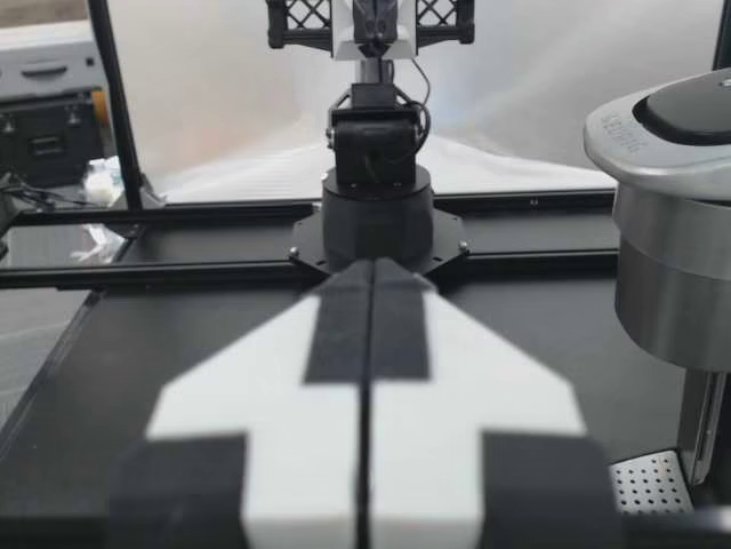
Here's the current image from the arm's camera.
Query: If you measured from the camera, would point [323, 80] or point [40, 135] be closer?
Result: point [323, 80]
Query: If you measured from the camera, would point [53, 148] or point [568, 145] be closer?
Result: point [568, 145]
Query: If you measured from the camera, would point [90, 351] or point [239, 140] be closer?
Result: point [90, 351]
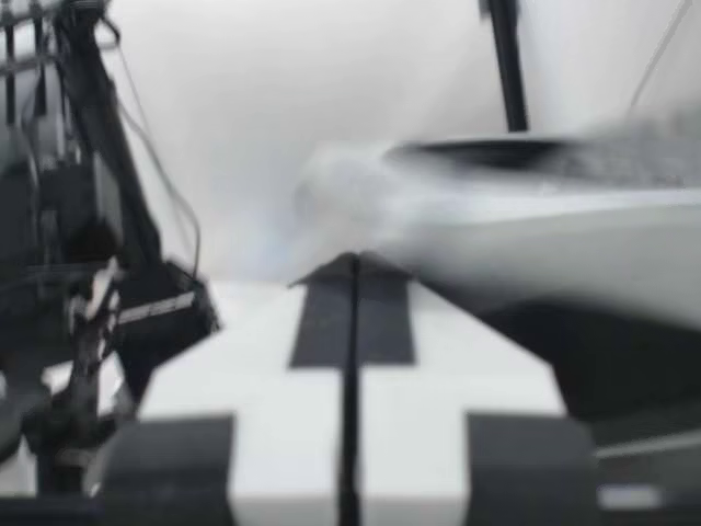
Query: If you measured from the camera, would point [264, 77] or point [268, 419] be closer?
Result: point [268, 419]
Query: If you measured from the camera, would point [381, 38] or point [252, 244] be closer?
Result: point [381, 38]
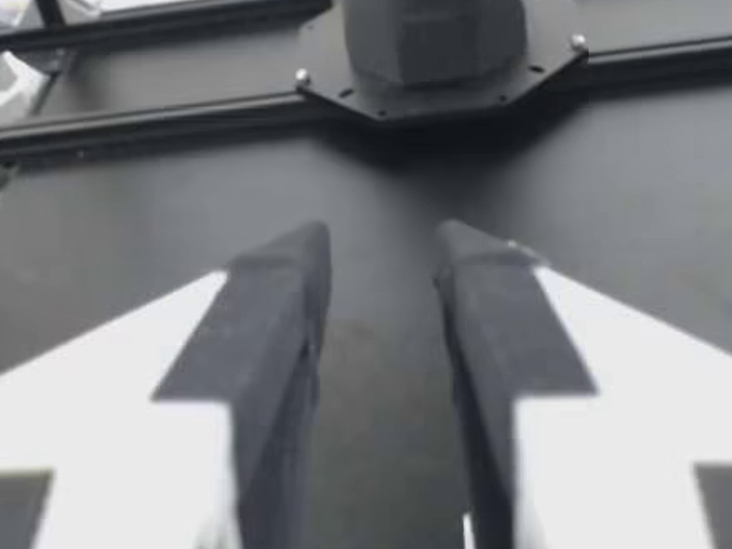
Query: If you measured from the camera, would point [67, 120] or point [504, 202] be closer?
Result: point [504, 202]
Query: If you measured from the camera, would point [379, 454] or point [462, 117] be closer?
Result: point [379, 454]
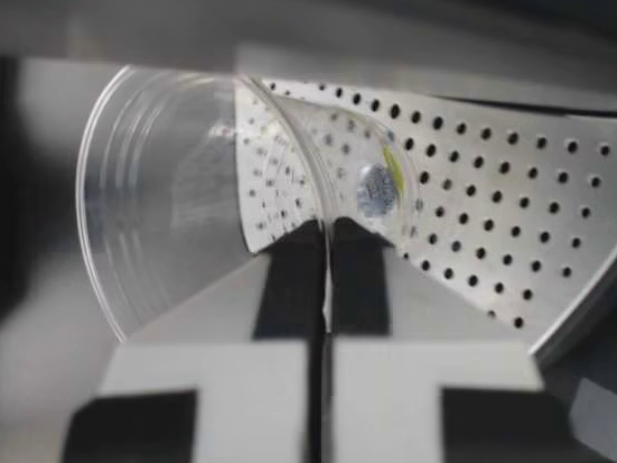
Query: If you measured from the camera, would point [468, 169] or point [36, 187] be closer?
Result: point [468, 169]
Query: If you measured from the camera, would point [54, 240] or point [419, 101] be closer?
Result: point [419, 101]
